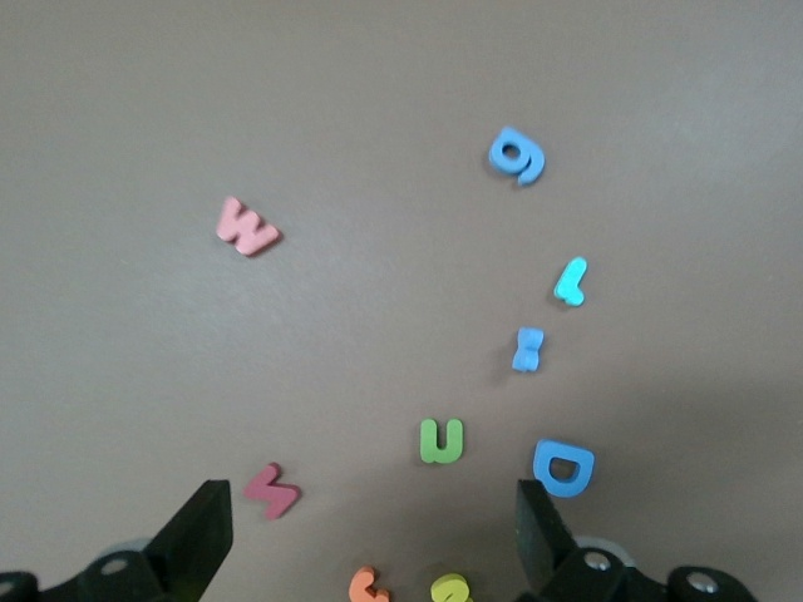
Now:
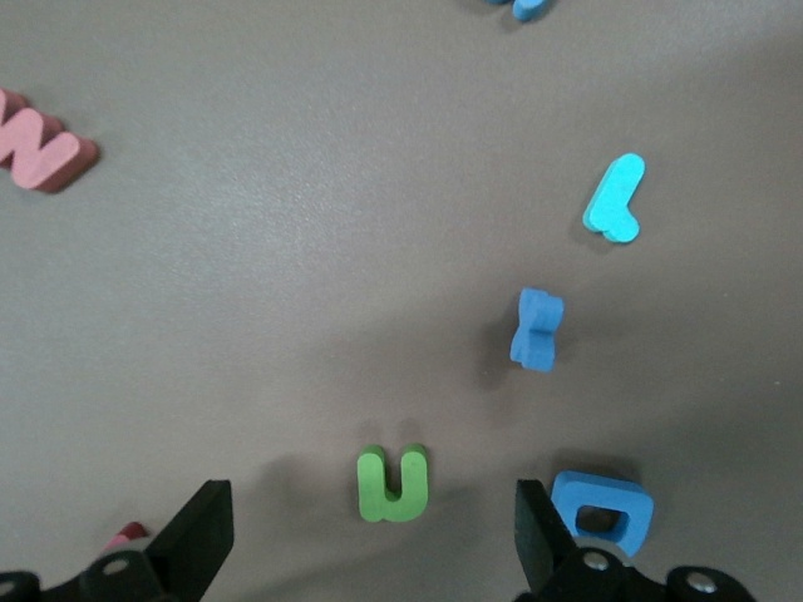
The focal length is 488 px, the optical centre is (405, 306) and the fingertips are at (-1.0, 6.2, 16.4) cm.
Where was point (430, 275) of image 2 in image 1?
[467, 318]
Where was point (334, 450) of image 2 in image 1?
[407, 419]
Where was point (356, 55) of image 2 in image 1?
[430, 196]
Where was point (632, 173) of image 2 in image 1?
[580, 268]
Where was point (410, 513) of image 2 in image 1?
[452, 458]
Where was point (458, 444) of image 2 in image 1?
[481, 417]
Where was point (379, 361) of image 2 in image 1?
[435, 367]
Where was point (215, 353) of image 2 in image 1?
[338, 356]
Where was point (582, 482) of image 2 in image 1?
[552, 442]
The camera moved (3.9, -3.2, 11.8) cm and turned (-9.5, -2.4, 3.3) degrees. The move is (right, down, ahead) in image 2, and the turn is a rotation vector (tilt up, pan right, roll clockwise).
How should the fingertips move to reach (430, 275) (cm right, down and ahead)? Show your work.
Match in image 1: (467, 318)
Lens distortion: small
Corrected for the turn = (467, 318) rotated by (9.5, 2.4, -3.3) degrees = (487, 232)
Parallax in x = 487 − 430 = 57 px
Pixels from centre = 487 − 405 = 82 px
Depth = (focal length × move right − pixels from centre × move ahead) / parallax = (488 × 3.9 − 82 × 11.8) / 57 = (1903.2 − 967.6) / 57 = 935.6 / 57 = 16.4 cm
Right of the camera = (x − centre x) × depth / focal length = (430 − 405) × 16.4 / 488 = 0.8 cm
Down from the camera = (y − centre y) × depth / focal length = (275 − 306) × 16.4 / 488 = -1.0 cm
From the fingertips = (right, down, depth) − fingertips = (0.8, -1.0, 16.4) − (-1.0, 6.2, 16.4) = (1.8, -7.2, 0.0) cm
Would the fingertips close on that exact spot? no
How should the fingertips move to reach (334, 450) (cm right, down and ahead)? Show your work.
Match in image 1: (407, 419)
Lens distortion: small
Corrected for the turn = (407, 419) rotated by (9.5, 2.4, -3.3) degrees = (431, 335)
Parallax in y = 335 − 450 = -115 px
Pixels from centre = 335 − 306 = 29 px
Depth = (focal length × move down − pixels from centre × move ahead) / parallax = (488 × (-3.2) − 29 × 11.8) / (-115) = (-1561.6 − 342.2) / (-115) = -1903.8 / (-115) = 16.6 cm
Right of the camera = (x − centre x) × depth / focal length = (334 − 405) × 16.6 / 488 = -2.4 cm
Down from the camera = (y − centre y) × depth / focal length = (450 − 306) × 16.6 / 488 = 4.9 cm
From the fingertips = (right, down, depth) − fingertips = (-2.4, 4.9, 16.6) − (-1.0, 6.2, 16.4) = (-1.4, -1.3, 0.2) cm
Would the fingertips close on that exact spot? maybe
